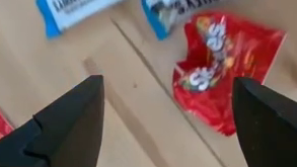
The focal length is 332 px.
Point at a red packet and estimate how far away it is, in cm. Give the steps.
Position in the image: (227, 65)
Edges: (194, 115), (241, 17)
Size in the image = sqrt((241 - 194)^2 + (115 - 17)^2) = 109 px
Physical size ≈ 7.5 cm
Depth = focal length * physical size / size in the image = 332 * 7.5 / 109 = 22.8 cm
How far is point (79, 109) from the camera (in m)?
0.079
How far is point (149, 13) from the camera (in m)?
0.240
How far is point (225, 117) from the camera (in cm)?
22.7
